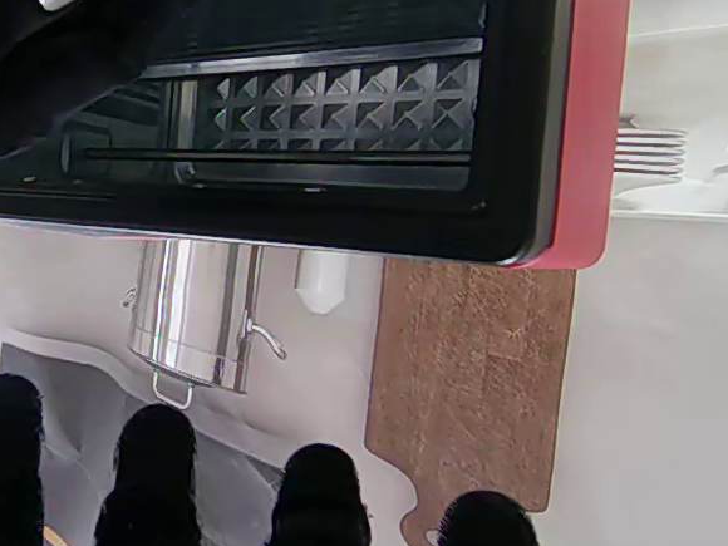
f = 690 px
Prompt: At what distance from the camera does point column 669, row 513 appear? Tell me briefly.
Response: Close to 20.6 in.

Prompt: From the camera, how far is point column 683, row 146? Tell me briefly.
Response: The camera is 19.8 in from point column 683, row 146.

Prompt: I wonder if point column 131, row 24 is further away from the camera than point column 463, row 426. (Y/N)
Response: N

Prompt: please estimate depth for point column 447, row 208
Tell me briefly.
Response: Maybe 7.8 in.

Prompt: How far off is point column 398, row 215 from whoever took this picture? Tell me briefly.
Response: Close to 8.0 in.

